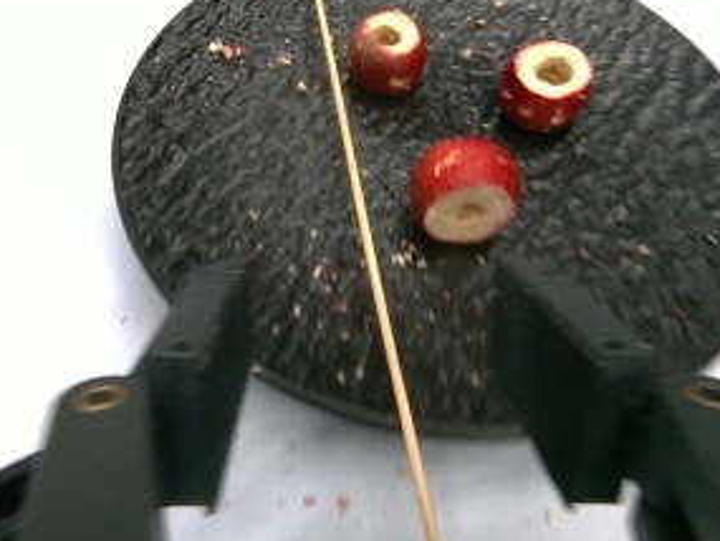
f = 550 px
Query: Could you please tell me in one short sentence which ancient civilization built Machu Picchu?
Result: Machu Picchu was built by the Inca.
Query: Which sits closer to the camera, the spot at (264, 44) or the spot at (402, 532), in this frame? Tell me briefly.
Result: I'd say the spot at (402, 532).
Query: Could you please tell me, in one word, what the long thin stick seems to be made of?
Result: Wood
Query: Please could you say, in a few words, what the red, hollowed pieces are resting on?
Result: A round black textured plate
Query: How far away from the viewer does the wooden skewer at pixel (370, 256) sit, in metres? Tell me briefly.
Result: The camera is 0.164 meters from the wooden skewer at pixel (370, 256).
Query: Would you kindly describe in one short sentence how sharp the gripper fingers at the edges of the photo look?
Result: The gripper fingers look blurry and out of focus.
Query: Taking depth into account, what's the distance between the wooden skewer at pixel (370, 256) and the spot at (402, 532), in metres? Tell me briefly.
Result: My estimate is 0.075 meters.
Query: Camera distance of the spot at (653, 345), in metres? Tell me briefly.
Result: Close to 0.149 meters.
